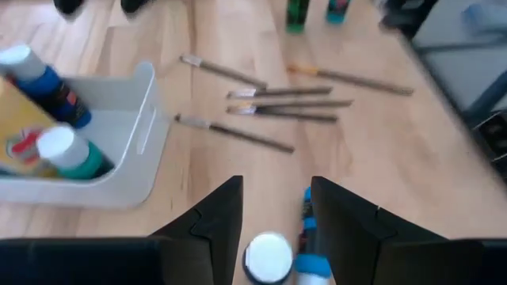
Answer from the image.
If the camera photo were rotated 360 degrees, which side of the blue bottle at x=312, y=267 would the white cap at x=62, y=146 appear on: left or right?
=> left
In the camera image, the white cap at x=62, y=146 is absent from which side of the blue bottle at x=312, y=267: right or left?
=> right
